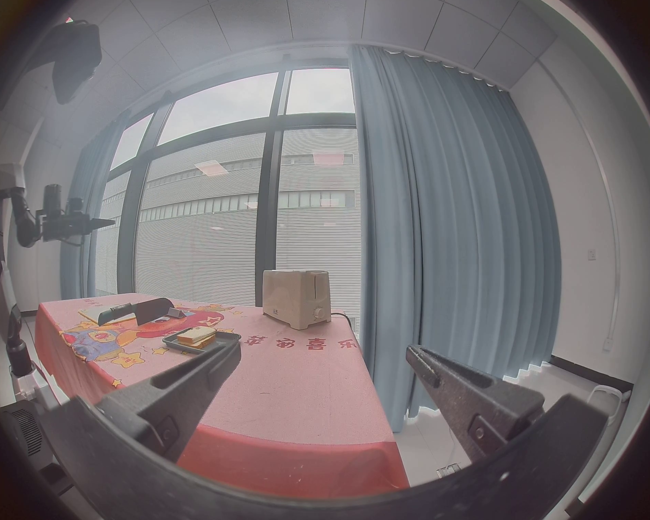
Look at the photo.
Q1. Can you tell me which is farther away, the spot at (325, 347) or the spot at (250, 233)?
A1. spot at (250, 233)

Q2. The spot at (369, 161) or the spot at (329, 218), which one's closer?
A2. spot at (369, 161)

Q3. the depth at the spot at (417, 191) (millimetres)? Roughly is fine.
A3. 836

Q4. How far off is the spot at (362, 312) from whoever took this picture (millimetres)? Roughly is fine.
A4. 846

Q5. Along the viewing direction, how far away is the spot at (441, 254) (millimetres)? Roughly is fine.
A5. 833

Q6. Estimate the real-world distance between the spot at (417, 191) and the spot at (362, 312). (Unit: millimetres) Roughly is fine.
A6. 678

